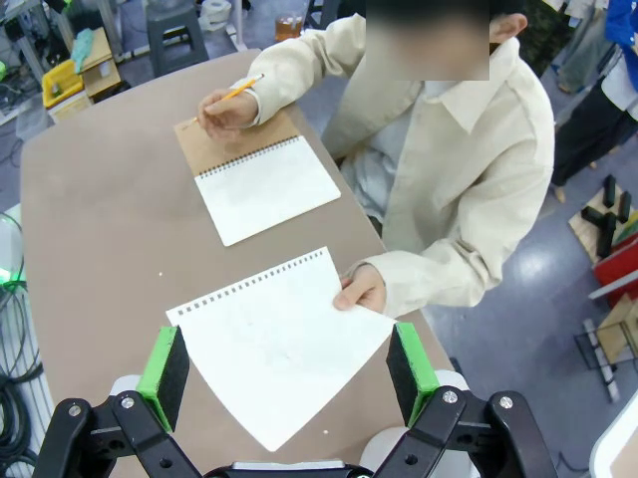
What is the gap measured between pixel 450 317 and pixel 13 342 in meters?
1.53

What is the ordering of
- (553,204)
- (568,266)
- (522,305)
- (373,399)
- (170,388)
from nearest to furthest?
(170,388)
(373,399)
(522,305)
(568,266)
(553,204)

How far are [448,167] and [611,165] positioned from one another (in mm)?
2492

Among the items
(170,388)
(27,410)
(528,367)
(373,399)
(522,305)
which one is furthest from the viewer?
(522,305)

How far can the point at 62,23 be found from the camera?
135.9 cm

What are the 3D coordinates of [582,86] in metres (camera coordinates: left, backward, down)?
(-2.093, -2.132, -1.291)

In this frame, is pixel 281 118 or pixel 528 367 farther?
pixel 528 367

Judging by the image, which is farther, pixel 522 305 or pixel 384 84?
pixel 522 305

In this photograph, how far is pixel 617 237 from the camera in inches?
66.45

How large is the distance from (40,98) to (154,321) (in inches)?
86.84

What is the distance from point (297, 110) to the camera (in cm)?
66.8

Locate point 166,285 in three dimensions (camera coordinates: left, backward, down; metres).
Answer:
(0.231, -0.516, 0.056)

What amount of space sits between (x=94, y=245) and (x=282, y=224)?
323mm

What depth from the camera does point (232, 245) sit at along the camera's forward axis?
550 millimetres

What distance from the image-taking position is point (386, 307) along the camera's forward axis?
1.458 feet

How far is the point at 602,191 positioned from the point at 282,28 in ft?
7.52

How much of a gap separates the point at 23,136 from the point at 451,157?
225.5 cm

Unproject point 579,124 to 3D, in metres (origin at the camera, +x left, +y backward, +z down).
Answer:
(-1.152, -1.248, -0.547)

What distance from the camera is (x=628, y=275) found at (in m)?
1.29

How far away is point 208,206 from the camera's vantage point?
1.867 feet

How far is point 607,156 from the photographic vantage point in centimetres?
203.4

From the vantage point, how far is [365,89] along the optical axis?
2.017 feet

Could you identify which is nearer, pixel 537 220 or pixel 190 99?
pixel 190 99
